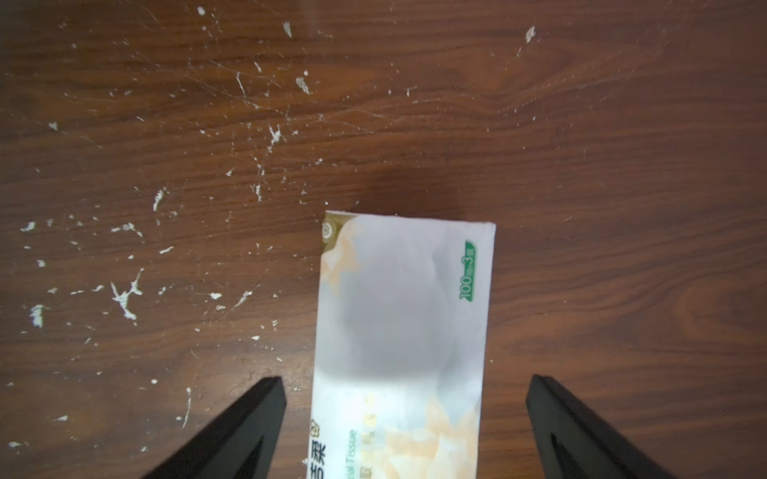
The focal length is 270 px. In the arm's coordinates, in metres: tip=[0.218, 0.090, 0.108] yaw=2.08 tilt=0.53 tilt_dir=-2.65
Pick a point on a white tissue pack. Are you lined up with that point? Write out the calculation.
White tissue pack: at (403, 270)
Going straight down, the gripper lands at: (394, 354)
Gap right in the picture: about 0.004 m
Gap up in the picture: about 0.039 m
Picture right, in the arm's axes = (cos(yaw), sin(yaw)) = (cos(2.08), sin(2.08)) = (-0.487, 0.873)
Picture up, in the arm's axes = (-sin(yaw), cos(yaw)) = (-0.873, -0.487)
Move = gap right * picture right + gap up * picture up = 0.004 * (-0.487, 0.873) + 0.039 * (-0.873, -0.487) = (-0.036, -0.016) m
New position = tip + move = (0.218, 0.090) + (-0.036, -0.016) = (0.182, 0.074) m
Distance to move = sqrt((-0.036)^2 + (-0.016)^2) = 0.039 m
Lined up (within 0.02 m)? 0.039 >= 0.02, so no
